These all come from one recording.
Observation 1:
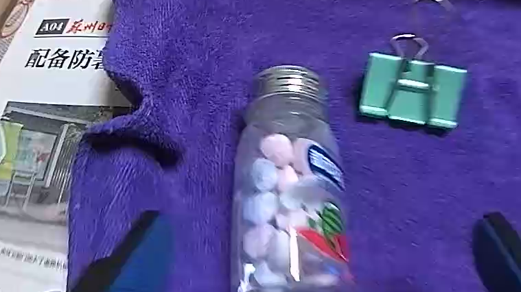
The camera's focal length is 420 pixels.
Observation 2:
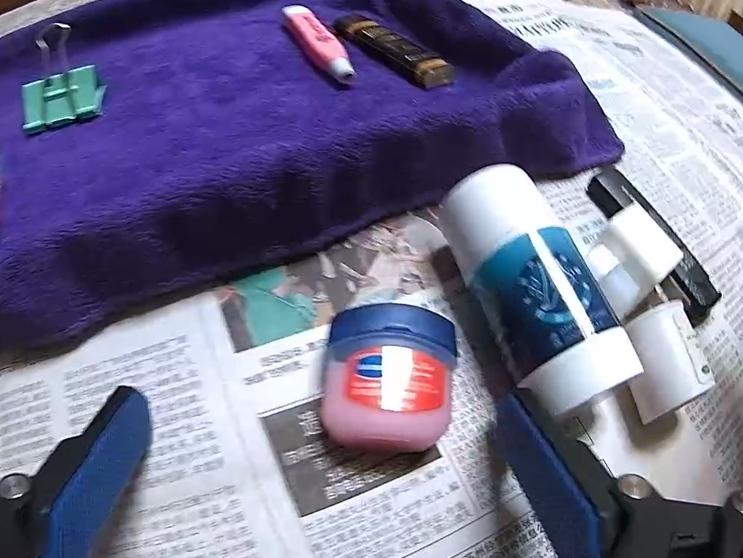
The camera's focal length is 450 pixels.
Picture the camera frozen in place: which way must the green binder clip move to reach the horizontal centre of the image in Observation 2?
right
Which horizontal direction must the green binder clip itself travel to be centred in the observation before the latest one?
left
